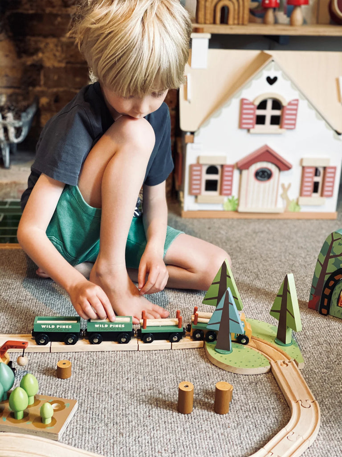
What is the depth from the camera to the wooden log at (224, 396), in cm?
68.9
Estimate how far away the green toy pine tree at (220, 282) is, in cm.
83.7
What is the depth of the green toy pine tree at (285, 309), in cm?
82.5
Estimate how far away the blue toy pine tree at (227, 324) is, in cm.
79.6
